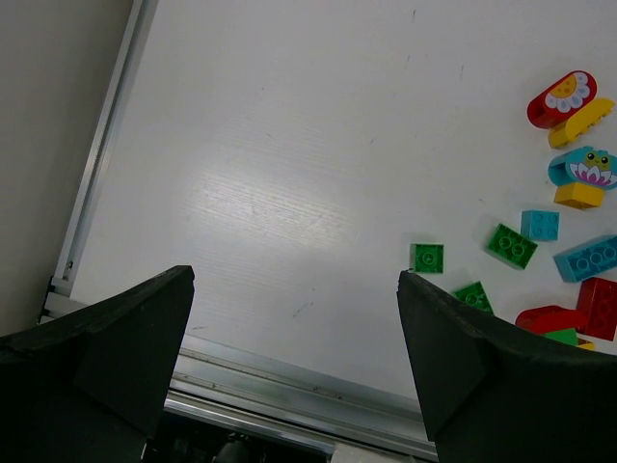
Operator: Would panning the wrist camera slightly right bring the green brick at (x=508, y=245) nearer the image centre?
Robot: yes
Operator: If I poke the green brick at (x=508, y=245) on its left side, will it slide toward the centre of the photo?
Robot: no
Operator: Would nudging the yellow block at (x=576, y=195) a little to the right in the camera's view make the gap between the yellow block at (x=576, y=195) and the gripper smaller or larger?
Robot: larger
